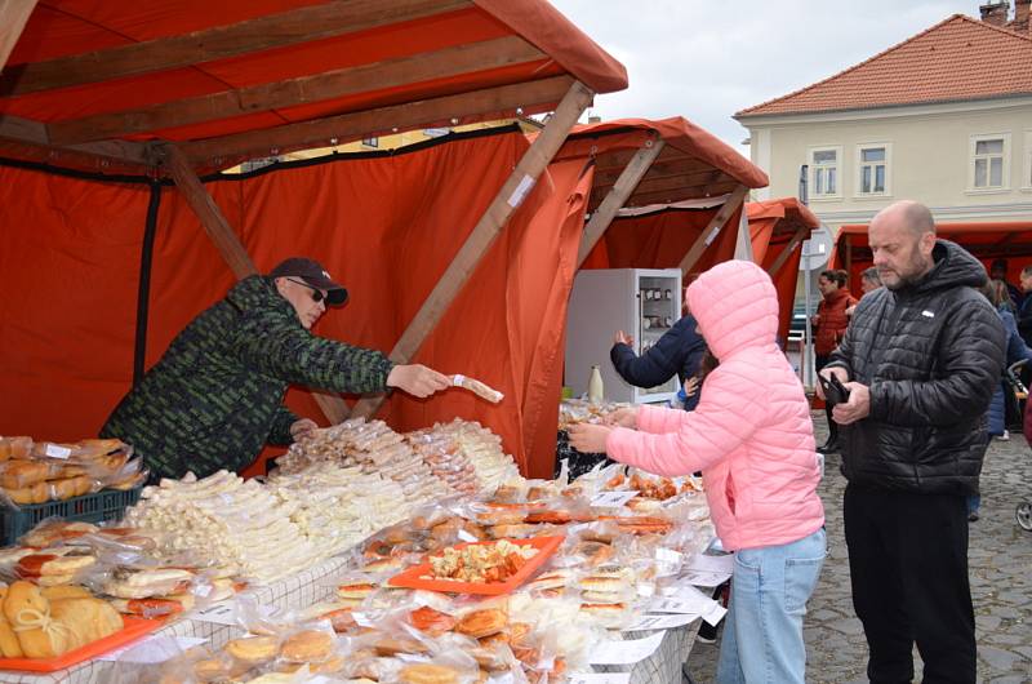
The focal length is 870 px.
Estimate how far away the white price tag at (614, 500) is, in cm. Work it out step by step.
Edge pixels: (590, 505), (638, 492)
Real span ≈ 22.9 cm
Span in pixels = √((638 - 590)² + (505 - 492)²) = 50 px
Distance = focal length · real span / span in pixels = 870 · 22.9 / 50 = 398.5 cm
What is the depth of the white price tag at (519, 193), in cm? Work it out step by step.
Edge pixels: (532, 176), (510, 206)
Real span ≈ 19.3 cm
Span in pixels = √((532 - 510)² + (206 - 176)²) = 37 px
Distance = focal length · real span / span in pixels = 870 · 19.3 / 37 = 453.8 cm
